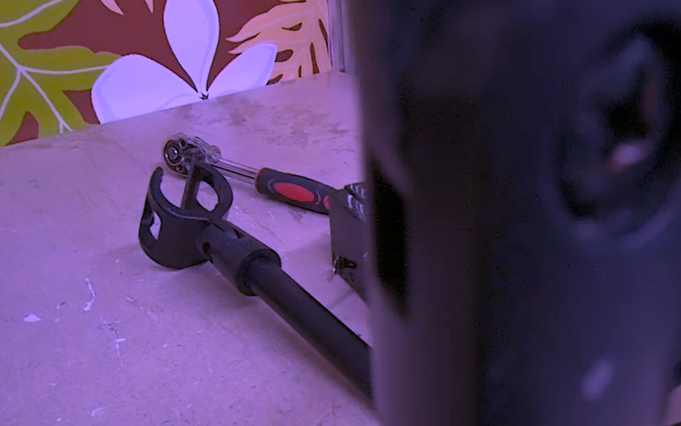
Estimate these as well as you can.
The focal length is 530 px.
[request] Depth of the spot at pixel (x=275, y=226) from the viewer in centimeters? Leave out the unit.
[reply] 37.6
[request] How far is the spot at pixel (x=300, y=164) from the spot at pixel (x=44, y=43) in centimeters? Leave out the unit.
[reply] 24.7
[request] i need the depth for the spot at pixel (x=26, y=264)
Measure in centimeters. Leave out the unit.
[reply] 35.0
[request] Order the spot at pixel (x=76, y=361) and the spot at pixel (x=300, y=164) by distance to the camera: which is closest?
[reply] spot at pixel (x=76, y=361)
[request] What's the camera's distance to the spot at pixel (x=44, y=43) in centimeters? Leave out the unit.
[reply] 56.9
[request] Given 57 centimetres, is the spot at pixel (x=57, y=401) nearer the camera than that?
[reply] yes
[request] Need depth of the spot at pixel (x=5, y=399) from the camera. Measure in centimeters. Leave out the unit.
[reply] 25.4
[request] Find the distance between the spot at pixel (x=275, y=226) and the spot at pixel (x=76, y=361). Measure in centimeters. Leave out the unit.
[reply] 13.8
